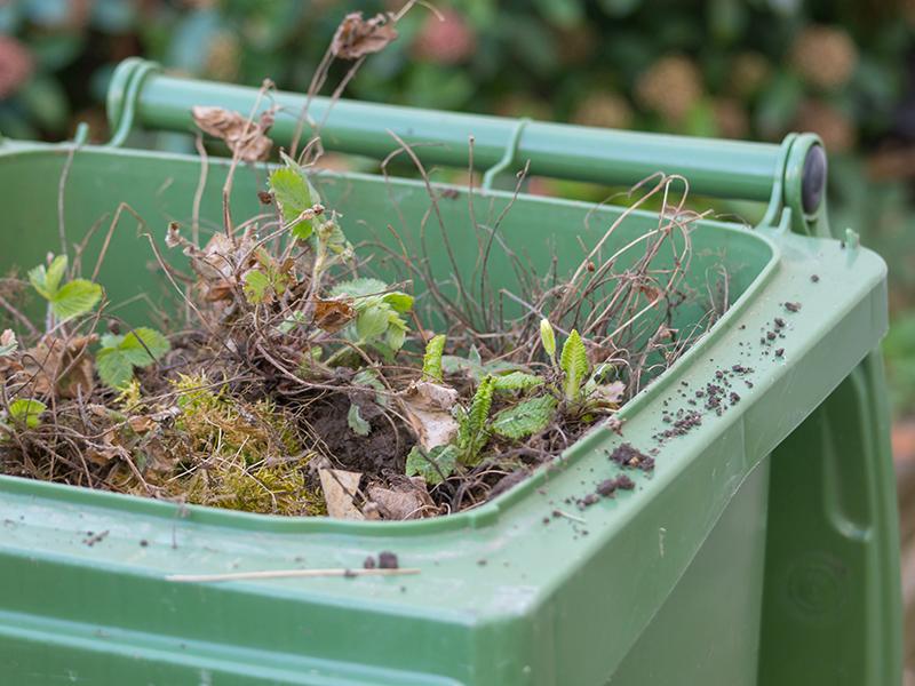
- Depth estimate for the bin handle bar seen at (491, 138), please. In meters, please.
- 1.49 meters
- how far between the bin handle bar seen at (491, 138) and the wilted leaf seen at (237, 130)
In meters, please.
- 0.17 meters
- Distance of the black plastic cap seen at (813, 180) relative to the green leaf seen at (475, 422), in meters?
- 0.33 meters
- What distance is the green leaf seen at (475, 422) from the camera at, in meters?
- 1.20 meters
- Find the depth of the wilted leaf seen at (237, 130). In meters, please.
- 1.50 meters
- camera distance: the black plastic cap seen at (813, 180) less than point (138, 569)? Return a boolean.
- False
